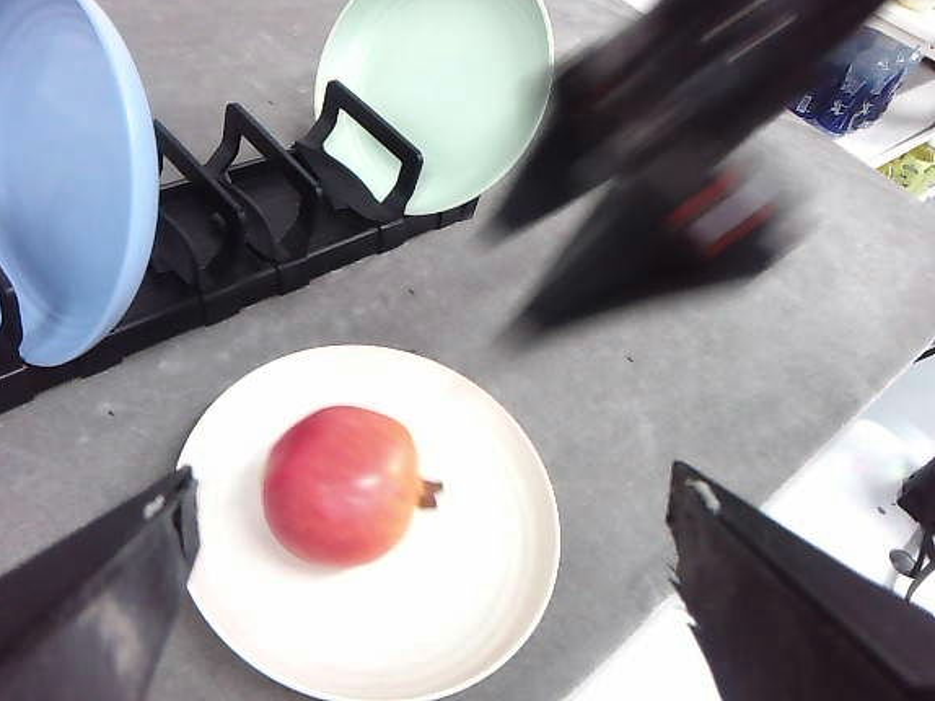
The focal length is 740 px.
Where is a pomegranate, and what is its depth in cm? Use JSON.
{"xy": [342, 488], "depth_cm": 34.5}
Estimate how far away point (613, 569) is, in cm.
42.8
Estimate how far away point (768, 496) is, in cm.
49.0
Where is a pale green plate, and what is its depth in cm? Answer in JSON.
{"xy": [440, 41], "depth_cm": 58.5}
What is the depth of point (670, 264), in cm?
23.4
